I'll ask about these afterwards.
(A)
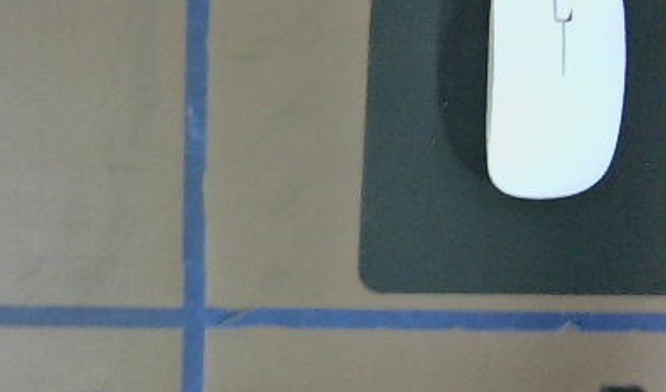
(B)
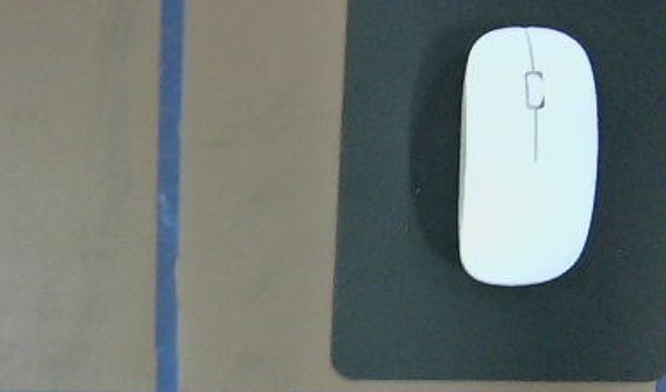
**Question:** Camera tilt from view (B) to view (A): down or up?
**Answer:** down

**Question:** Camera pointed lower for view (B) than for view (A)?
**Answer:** no

